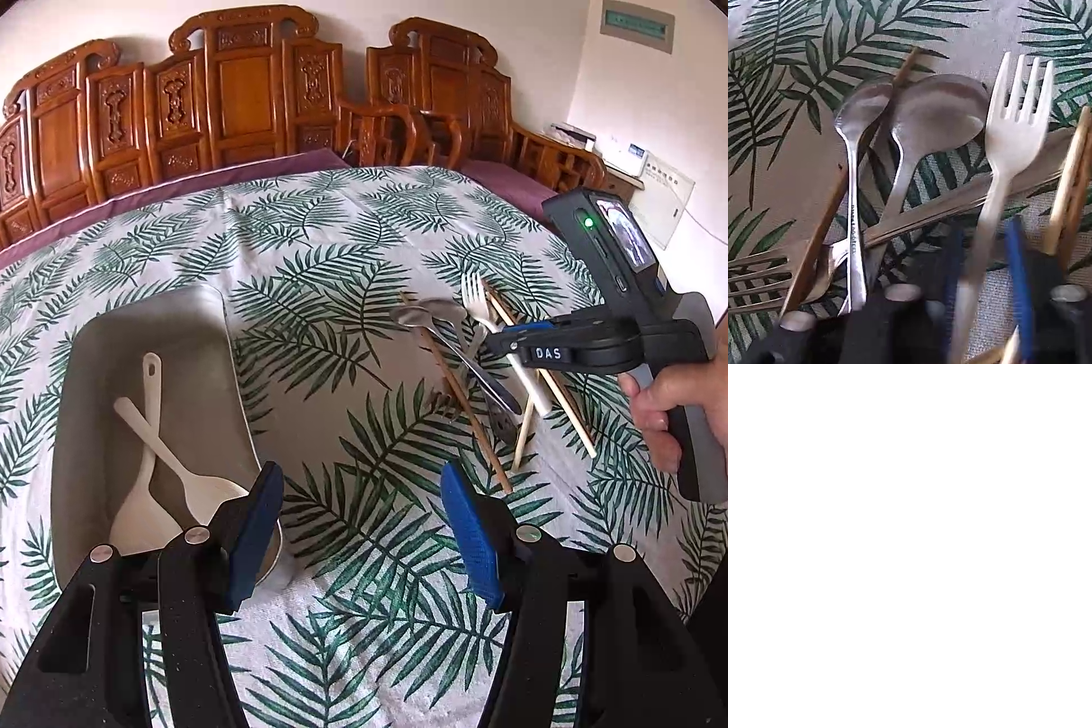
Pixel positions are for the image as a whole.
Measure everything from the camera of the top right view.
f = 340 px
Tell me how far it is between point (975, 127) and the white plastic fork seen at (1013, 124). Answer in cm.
~1.6 cm

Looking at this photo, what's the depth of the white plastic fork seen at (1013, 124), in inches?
Roughly 5.3 in.

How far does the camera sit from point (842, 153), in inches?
Depth: 6.2 in.

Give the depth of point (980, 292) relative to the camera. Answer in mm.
Maybe 121 mm.

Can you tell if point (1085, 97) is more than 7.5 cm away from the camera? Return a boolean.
True

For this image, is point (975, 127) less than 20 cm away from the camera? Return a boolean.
True

